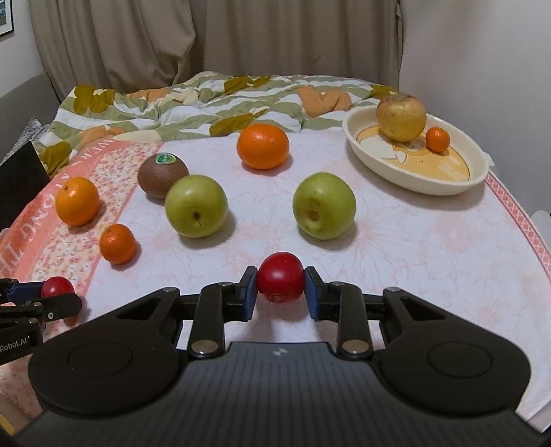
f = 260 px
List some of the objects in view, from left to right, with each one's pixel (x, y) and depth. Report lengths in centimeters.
orange fruit: [77, 202]; 21.4 cm
orange fruit: [117, 244]; 18.6 cm
brown kiwi: [156, 175]; 23.8 cm
green apple: [196, 206]; 19.3 cm
patterned blanket: [209, 104]; 96.1 cm
orange fruit: [261, 146]; 26.5 cm
green apple: [324, 206]; 18.6 cm
beige curtain: [361, 39]; 116.0 cm
white oval plate: [378, 154]; 29.6 cm
orange fruit: [437, 139]; 29.1 cm

